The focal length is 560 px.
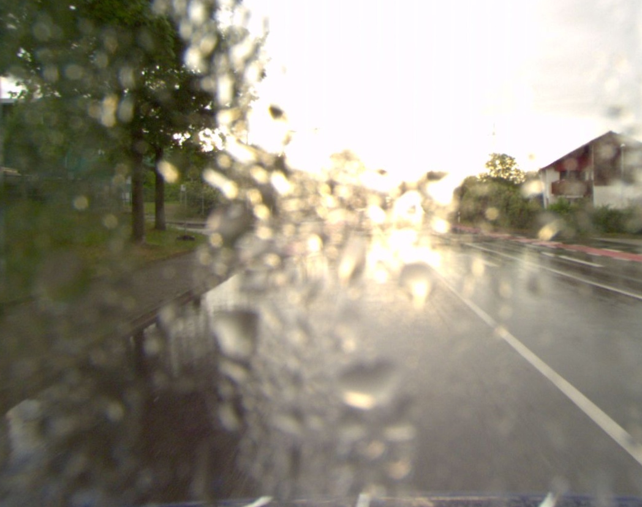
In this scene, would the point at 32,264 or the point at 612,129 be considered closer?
the point at 32,264

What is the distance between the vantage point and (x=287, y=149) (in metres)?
65.1

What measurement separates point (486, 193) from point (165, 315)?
152 ft

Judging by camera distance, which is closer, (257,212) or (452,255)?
(452,255)

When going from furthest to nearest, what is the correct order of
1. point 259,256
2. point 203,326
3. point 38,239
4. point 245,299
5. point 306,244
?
point 306,244, point 259,256, point 38,239, point 245,299, point 203,326

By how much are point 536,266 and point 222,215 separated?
34.1 meters

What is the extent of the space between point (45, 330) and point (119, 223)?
15.0 meters

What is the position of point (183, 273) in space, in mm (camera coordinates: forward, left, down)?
(13037, 3033, 408)

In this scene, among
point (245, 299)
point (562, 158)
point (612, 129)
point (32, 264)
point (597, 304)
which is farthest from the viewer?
point (562, 158)

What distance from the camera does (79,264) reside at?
1293 cm

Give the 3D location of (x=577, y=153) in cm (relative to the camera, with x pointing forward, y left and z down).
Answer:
(5356, -2605, -1007)

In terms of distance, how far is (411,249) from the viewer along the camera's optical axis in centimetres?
1969

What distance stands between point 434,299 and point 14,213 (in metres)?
13.4

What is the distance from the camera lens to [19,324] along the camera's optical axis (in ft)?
25.9

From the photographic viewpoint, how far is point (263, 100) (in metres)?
24.9

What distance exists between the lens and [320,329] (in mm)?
7758

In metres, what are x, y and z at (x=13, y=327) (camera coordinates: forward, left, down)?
(7.74, 3.95, 0.93)

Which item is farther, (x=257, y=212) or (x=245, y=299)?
(x=257, y=212)

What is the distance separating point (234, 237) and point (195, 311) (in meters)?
15.0

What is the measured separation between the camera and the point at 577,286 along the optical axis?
10.8 metres

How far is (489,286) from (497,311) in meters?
2.62

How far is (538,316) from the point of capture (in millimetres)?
7860

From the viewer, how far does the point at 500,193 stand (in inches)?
1806
